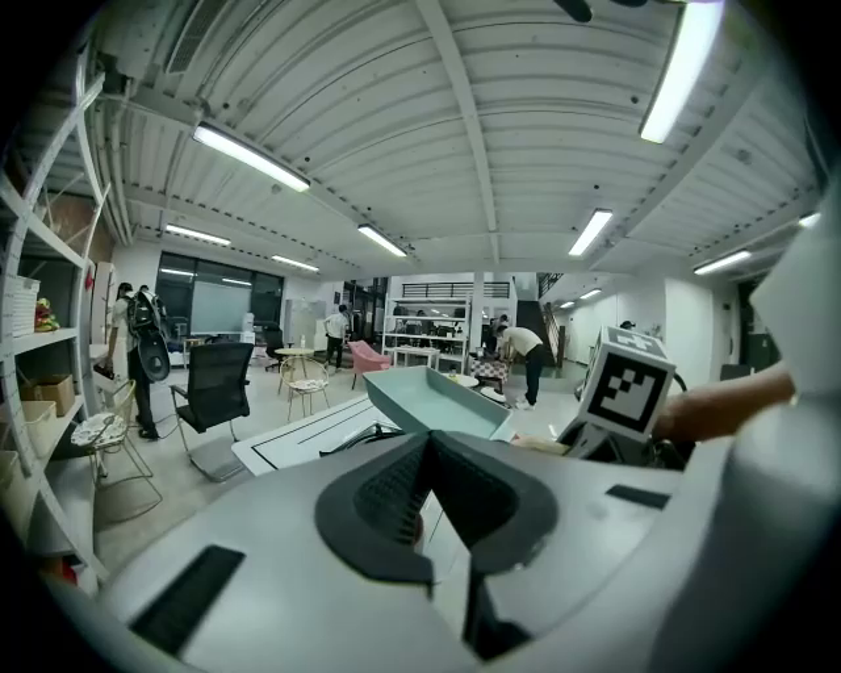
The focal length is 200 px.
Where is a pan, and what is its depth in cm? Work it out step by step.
Pixel: (432, 396)
Endpoints: (368, 394), (503, 407)
Span in pixels = √((503 - 368)² + (407 - 394)²) = 136 px
Actual span ≈ 22.8 cm
Depth = focal length × actual span / span in pixels = 200 × 22.8 / 136 = 33.5 cm
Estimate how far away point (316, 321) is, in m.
4.900
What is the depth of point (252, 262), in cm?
384.1
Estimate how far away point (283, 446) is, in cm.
44.0
